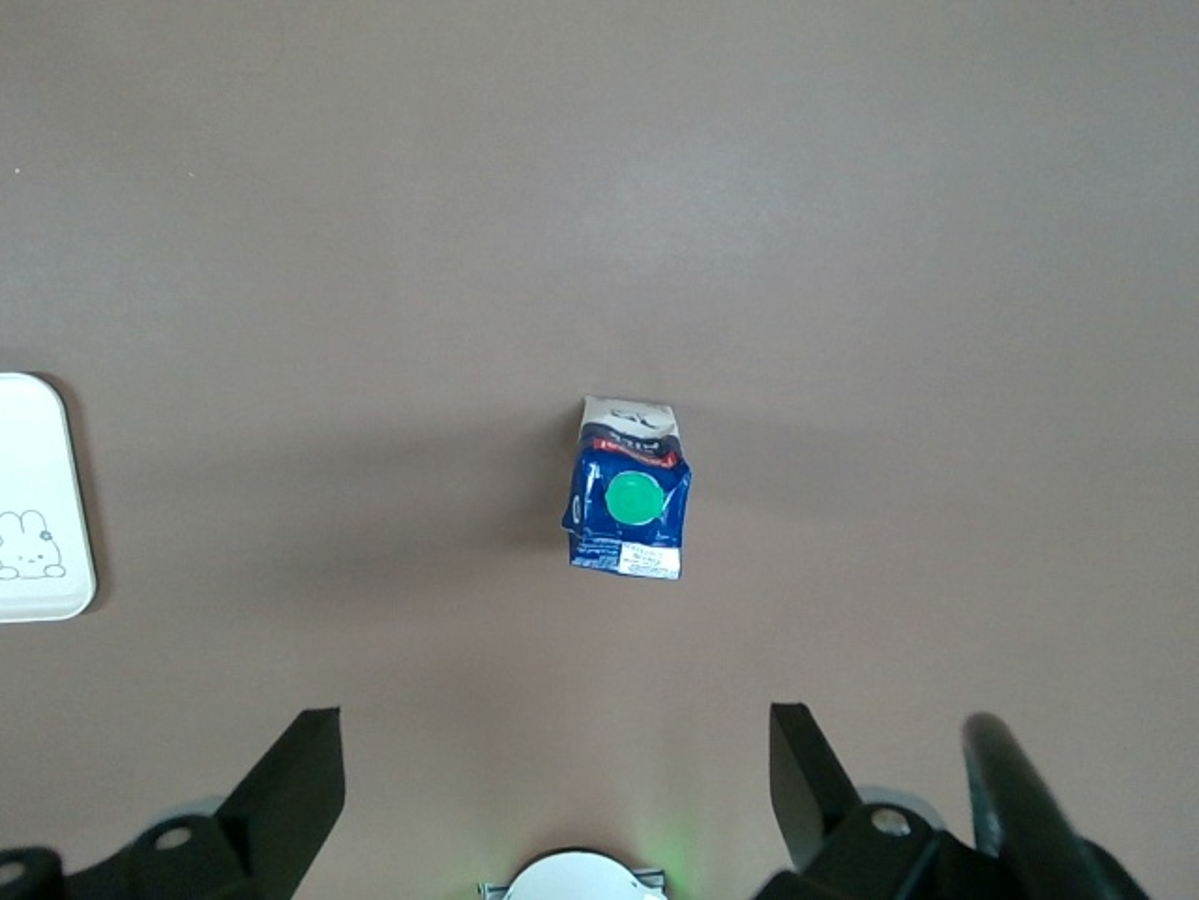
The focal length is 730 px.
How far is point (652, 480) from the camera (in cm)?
43.8
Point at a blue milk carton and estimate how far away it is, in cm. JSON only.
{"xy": [632, 495], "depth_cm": 43.6}
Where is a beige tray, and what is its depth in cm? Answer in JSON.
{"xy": [38, 495], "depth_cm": 62.7}
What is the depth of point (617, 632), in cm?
67.6
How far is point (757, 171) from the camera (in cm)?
59.6
